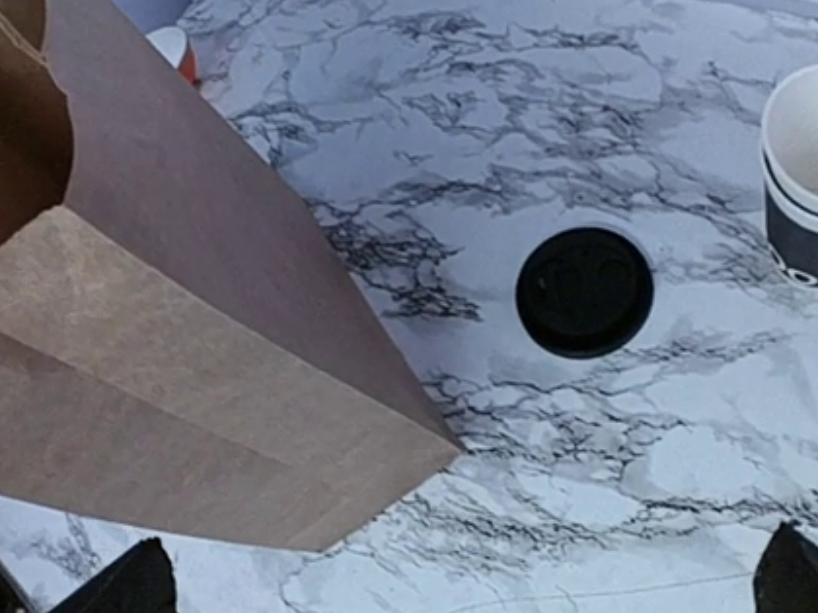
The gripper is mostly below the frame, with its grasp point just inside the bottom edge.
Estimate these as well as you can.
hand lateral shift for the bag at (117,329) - 10 centimeters to the left
